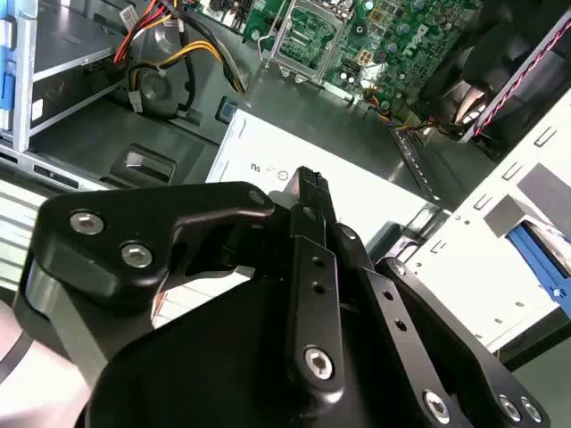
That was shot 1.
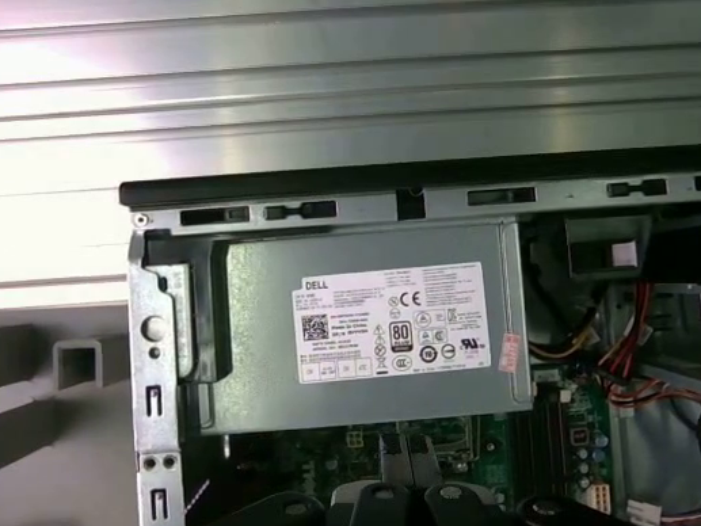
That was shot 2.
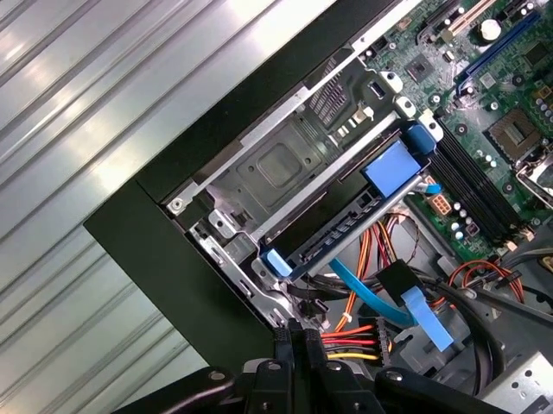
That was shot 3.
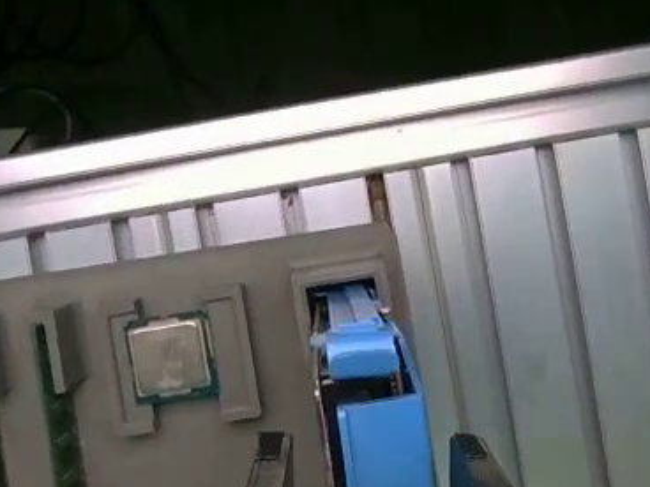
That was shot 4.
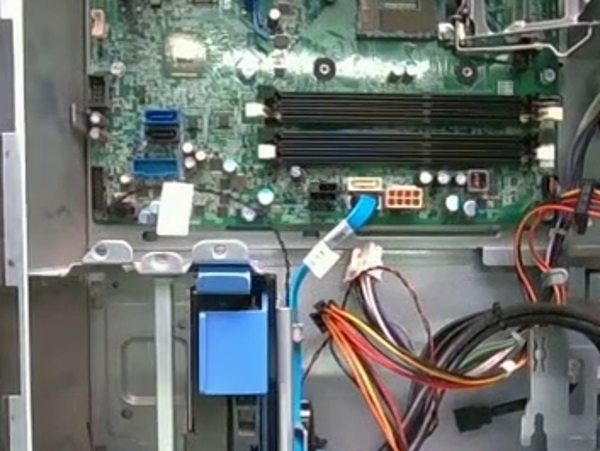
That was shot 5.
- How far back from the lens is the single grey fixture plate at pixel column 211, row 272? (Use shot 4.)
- 316 mm.
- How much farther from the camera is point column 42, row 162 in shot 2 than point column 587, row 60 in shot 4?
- 69 mm.
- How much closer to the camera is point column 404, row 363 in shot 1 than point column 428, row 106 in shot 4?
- 247 mm.
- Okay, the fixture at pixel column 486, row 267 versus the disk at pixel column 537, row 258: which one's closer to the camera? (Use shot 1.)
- The disk.
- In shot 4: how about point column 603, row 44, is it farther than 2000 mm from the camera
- No.
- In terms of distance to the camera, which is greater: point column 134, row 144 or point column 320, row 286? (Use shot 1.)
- Point column 134, row 144.
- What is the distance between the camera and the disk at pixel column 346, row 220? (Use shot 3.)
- 195 mm.
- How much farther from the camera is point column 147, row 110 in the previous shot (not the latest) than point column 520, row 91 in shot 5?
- 777 mm.
